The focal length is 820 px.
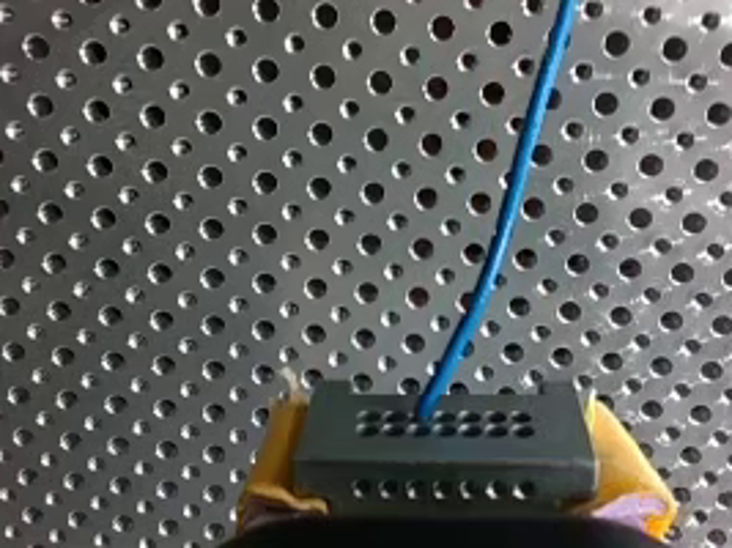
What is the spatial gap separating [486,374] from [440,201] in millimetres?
77

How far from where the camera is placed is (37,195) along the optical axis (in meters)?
0.32

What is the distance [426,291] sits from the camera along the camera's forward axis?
0.33 meters

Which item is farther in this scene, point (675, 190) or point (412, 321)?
point (412, 321)

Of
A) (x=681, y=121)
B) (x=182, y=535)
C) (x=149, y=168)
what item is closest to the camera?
(x=681, y=121)

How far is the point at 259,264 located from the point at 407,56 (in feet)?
0.32

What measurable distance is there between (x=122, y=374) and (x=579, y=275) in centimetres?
18.9

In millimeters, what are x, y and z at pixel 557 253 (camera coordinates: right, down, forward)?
(73, -8, 311)

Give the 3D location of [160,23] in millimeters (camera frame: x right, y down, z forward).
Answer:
(-70, -86, 295)

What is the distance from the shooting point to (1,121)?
12.33 inches

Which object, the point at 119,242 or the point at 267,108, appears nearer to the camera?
the point at 267,108

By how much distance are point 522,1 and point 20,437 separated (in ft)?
0.89

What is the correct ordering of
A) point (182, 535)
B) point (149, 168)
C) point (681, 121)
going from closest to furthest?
point (681, 121) → point (149, 168) → point (182, 535)

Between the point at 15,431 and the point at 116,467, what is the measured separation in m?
0.04

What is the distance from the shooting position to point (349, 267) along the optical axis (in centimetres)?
32.5

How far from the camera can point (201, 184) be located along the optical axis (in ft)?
1.03

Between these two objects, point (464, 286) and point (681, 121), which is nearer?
point (681, 121)

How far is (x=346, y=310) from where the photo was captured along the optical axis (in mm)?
333

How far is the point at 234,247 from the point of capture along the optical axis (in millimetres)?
322

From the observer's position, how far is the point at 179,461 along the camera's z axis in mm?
359

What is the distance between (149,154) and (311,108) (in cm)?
6.3

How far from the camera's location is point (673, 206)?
30.0cm

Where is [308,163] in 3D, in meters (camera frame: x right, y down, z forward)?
(-0.021, -0.041, 0.308)
